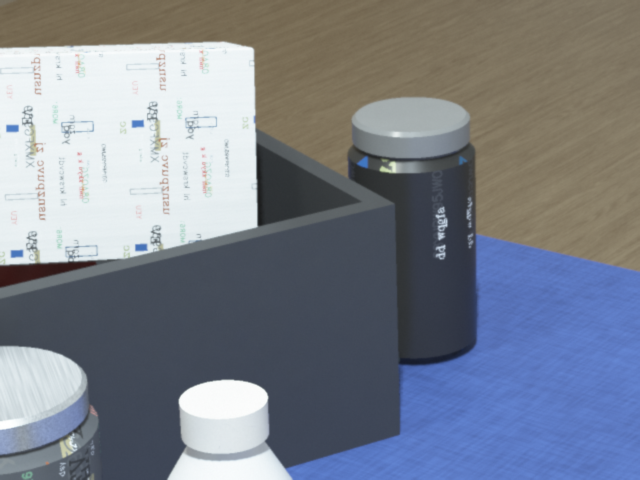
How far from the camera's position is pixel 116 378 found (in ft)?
3.293

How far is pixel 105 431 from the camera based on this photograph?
100.9 centimetres

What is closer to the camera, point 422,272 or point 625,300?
point 422,272

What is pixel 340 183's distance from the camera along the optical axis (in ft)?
3.544

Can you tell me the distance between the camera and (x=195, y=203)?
1069 millimetres

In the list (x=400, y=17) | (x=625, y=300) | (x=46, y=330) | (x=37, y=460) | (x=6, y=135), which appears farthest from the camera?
(x=400, y=17)

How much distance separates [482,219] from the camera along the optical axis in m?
3.525

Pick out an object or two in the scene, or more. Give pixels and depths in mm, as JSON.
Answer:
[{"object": "jar", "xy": [429, 217], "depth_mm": 1137}]

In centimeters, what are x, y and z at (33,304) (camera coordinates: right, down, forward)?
(-12.3, 2.8, 97.1)

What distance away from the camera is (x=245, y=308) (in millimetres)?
1027

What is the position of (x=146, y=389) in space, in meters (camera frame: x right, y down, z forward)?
(-0.078, 0.067, 1.014)

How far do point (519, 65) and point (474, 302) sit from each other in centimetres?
312.8

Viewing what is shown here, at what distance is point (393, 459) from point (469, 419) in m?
0.056

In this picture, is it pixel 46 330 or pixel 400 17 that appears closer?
pixel 46 330

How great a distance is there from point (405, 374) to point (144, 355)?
19.7 centimetres

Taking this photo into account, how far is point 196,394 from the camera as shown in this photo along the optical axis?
77.1cm

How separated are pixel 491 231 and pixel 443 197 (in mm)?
2350

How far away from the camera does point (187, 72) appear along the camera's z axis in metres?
1.060
